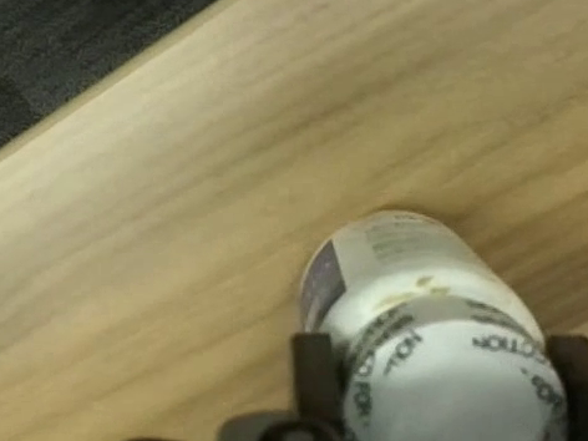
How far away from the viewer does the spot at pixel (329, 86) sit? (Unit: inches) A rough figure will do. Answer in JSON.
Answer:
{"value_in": 9}
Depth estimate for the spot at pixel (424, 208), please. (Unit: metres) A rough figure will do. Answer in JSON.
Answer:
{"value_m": 0.24}
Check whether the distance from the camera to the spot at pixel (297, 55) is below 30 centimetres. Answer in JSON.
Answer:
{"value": true}
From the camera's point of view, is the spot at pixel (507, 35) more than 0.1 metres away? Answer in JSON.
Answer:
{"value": true}
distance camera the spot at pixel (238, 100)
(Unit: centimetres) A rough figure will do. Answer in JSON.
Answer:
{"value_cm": 23}
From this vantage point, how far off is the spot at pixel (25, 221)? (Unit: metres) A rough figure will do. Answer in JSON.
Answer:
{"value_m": 0.24}
